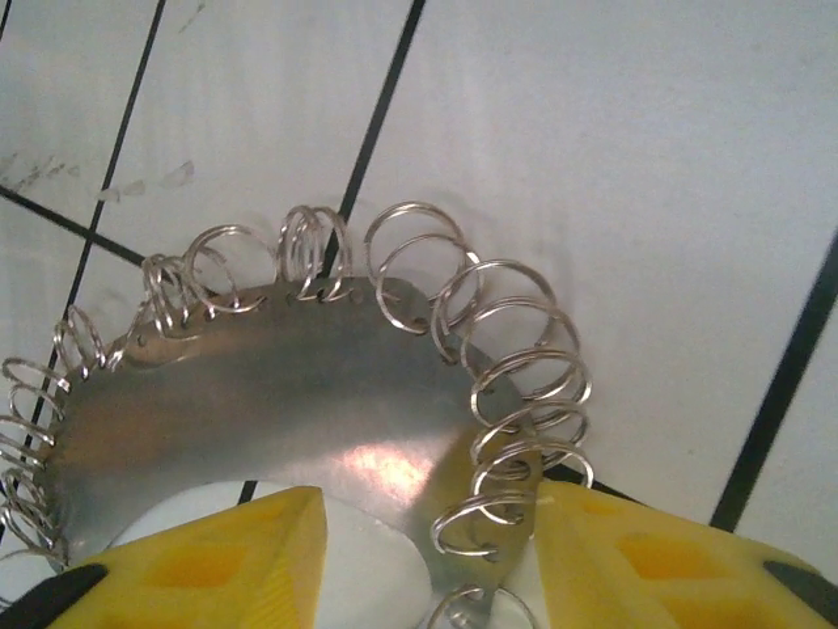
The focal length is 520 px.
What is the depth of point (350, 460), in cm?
12.4
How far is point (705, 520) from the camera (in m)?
0.09
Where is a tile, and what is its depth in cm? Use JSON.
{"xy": [642, 150], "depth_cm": 10.1}
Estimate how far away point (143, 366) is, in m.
0.15
